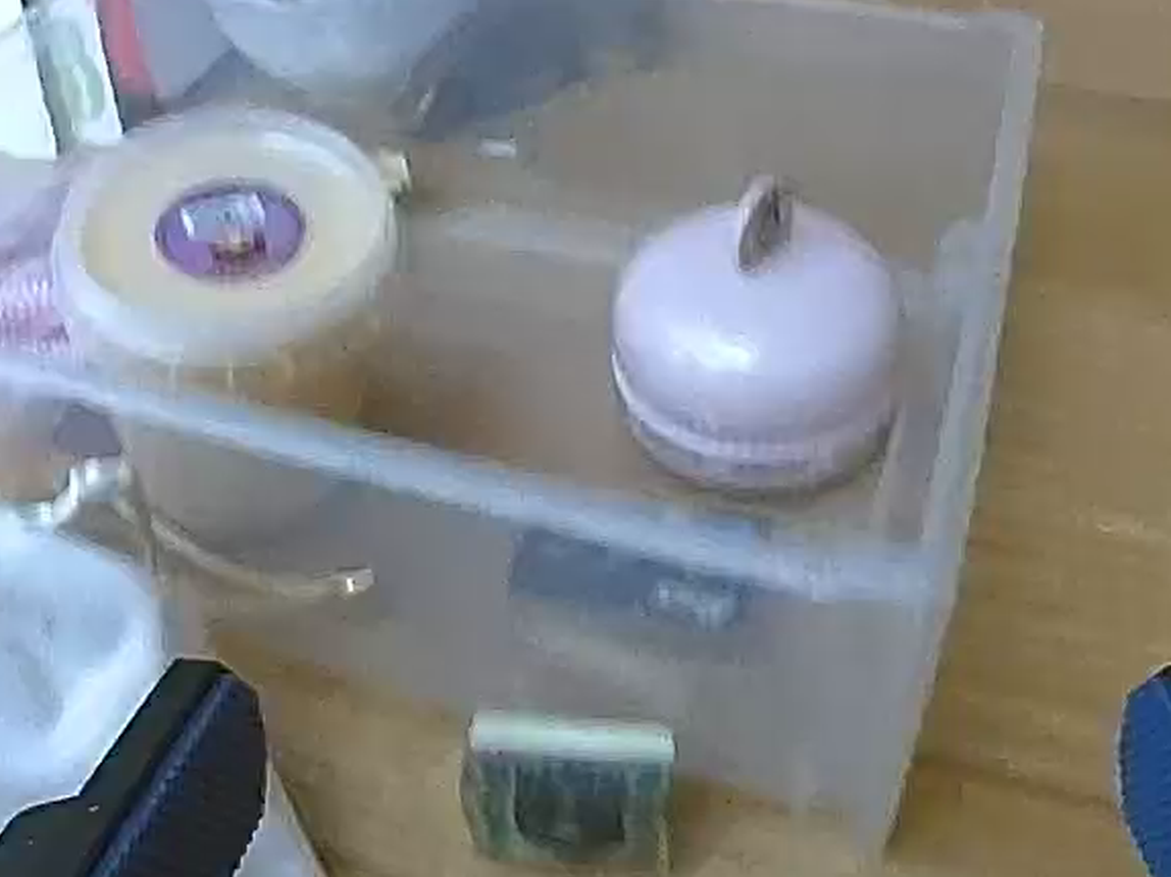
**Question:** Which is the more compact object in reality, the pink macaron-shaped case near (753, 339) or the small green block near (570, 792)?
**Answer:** the small green block

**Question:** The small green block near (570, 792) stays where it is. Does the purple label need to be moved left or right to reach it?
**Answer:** right

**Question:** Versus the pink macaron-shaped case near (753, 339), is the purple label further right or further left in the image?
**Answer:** left

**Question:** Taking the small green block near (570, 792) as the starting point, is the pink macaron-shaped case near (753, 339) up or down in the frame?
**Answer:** up

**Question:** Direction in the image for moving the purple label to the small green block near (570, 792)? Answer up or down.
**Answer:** down

